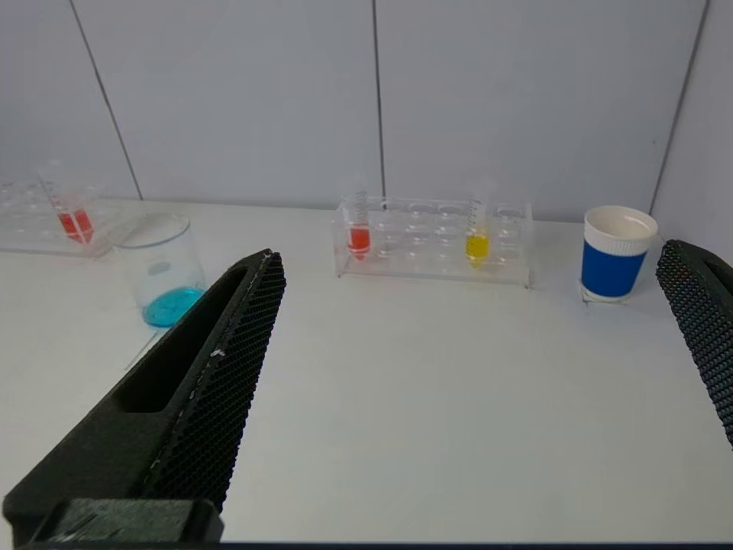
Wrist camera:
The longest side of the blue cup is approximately 107 mm.
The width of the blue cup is 63 mm.
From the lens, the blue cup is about 562 mm away.
